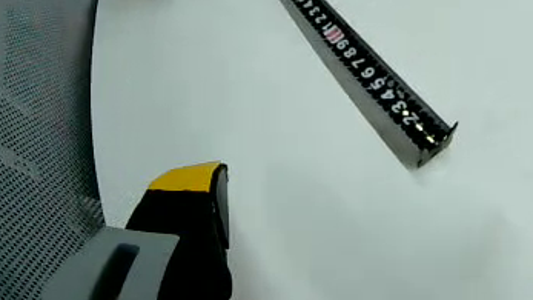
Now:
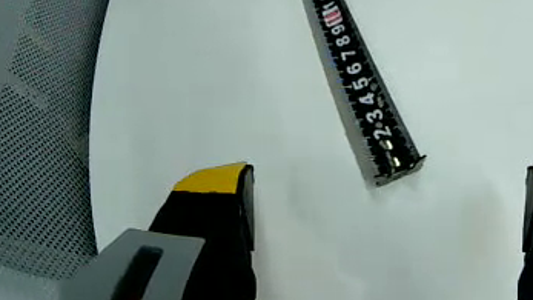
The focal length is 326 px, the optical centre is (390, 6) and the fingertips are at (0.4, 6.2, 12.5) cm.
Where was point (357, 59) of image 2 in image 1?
[368, 64]
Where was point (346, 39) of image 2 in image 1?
[352, 50]
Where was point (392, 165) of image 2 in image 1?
[429, 142]
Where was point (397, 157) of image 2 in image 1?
[429, 135]
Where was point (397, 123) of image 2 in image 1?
[421, 107]
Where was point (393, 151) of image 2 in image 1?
[425, 131]
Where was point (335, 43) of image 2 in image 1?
[343, 56]
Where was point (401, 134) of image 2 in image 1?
[428, 115]
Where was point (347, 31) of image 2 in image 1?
[352, 43]
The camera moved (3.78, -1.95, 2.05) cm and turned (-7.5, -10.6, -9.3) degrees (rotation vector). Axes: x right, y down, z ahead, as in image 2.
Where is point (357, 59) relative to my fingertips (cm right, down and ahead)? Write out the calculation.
Same point in image 1: (368, 64)
Lens distortion: small
Without the rotation = (368, 64) rotated by (7.5, 10.6, 9.3) degrees = (423, 22)
Disparity in x = 423 − 357 = 66 px
Pixels from centre = 423 − 390 = 33 px
Depth = (focal length × move right − pixels from centre × move ahead) ÷ disparity = (326 × 3.78 − 33 × 2.05) ÷ 66 = (1232.28 − 67.65) ÷ 66 = 1164.63 ÷ 66 = 17.6 cm
Right of the camera = (x − centre x) × depth ÷ focal length = (357 − 390) × 17.6 ÷ 326 = -1.8 cm
Down from the camera = (y − centre y) × depth ÷ focal length = (59 − 6) × 17.6 ÷ 326 = 2.9 cm
Offset = (right, down, depth) − fingertips = (-1.8, 2.9, 17.6) − (0.4, 6.2, 12.5) = (-2.2, -3.3, 5.1) cm
Would the fingertips close on that exact spot? no
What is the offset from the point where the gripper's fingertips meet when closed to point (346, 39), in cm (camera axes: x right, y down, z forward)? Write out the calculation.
Same point in image 1: (352, 50)
Lens distortion: small
Without the rotation = (352, 50) rotated by (7.5, 10.6, 9.3) degrees = (409, 5)
Disparity in x = 409 − 346 = 63 px
Pixels from centre = 409 − 390 = 19 px
Depth = (focal length × move right − pixels from centre × move ahead) ÷ disparity = (326 × 3.78 − 19 × 2.05) ÷ 63 = (1232.28 − 38.95) ÷ 63 = 1193.33 ÷ 63 = 18.9 cm
Right of the camera = (x − centre x) × depth ÷ focal length = (346 − 390) × 18.9 ÷ 326 = -2.6 cm
Down from the camera = (y − centre y) × depth ÷ focal length = (39 − 6) × 18.9 ÷ 326 = 1.9 cm
Offset = (right, down, depth) − fingertips = (-2.6, 1.9, 18.9) − (0.4, 6.2, 12.5) = (-3.0, -4.3, 6.4) cm
Would the fingertips close on that exact spot? no
